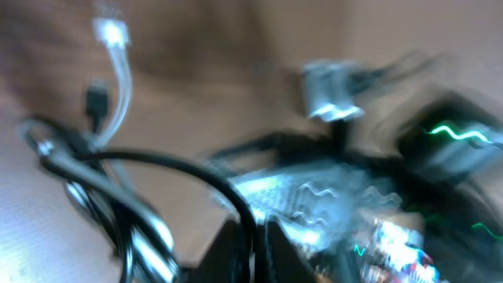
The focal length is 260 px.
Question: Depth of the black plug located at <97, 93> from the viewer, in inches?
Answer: Approximately 9.1 in.

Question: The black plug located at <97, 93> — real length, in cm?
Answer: It measures roughly 4.5 cm.

